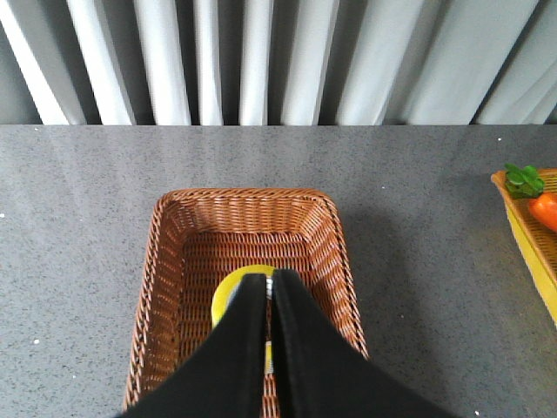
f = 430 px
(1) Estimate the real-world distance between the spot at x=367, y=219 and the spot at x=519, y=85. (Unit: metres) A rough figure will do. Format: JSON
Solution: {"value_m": 0.35}
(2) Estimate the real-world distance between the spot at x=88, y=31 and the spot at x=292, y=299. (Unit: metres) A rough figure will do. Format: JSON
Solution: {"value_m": 0.64}
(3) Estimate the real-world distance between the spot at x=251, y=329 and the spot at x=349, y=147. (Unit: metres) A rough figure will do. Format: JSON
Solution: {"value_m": 0.70}
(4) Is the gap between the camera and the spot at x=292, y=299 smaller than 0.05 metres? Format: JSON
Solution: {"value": false}
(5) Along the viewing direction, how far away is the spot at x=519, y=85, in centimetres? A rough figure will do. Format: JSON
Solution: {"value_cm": 71}
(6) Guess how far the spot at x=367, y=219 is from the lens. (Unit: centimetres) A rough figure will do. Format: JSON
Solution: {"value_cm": 66}
